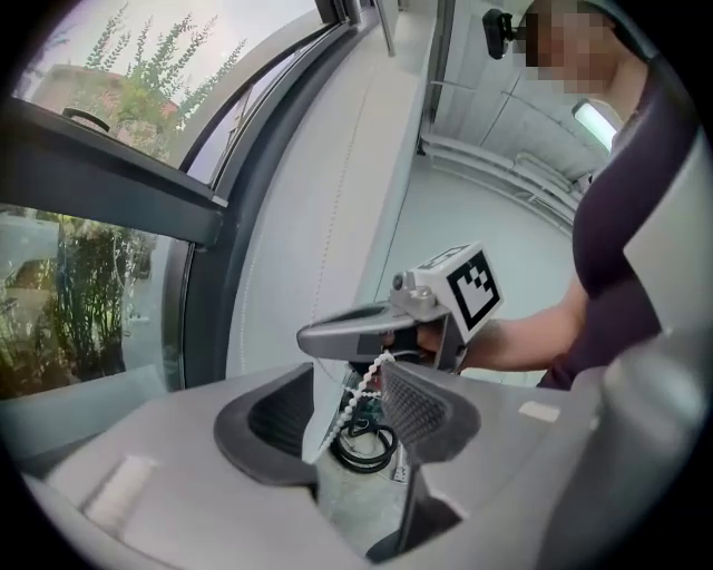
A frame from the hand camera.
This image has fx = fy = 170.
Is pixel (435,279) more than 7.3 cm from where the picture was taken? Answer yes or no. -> Yes.
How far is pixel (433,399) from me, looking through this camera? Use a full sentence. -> As far as I can tell, pixel (433,399) is 6.2 cm from the camera.
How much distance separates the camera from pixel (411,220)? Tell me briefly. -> The depth of pixel (411,220) is 174.6 cm.
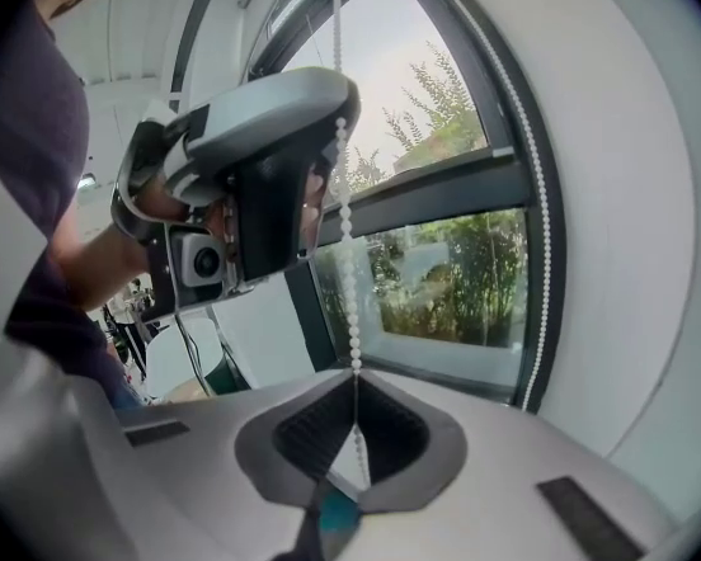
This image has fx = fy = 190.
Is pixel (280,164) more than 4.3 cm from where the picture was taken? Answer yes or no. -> Yes.
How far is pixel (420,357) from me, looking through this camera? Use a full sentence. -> As far as I can tell, pixel (420,357) is 70.2 cm from the camera.
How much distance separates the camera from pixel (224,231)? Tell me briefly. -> The depth of pixel (224,231) is 12.4 cm.
